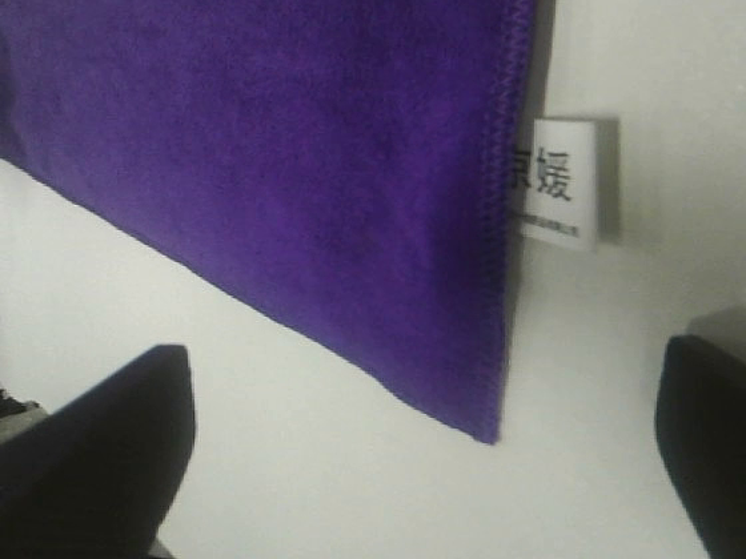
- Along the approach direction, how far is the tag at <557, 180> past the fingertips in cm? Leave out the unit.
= 1.9
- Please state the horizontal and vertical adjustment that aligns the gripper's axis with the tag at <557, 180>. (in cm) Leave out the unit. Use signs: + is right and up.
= 2.5, 3.4
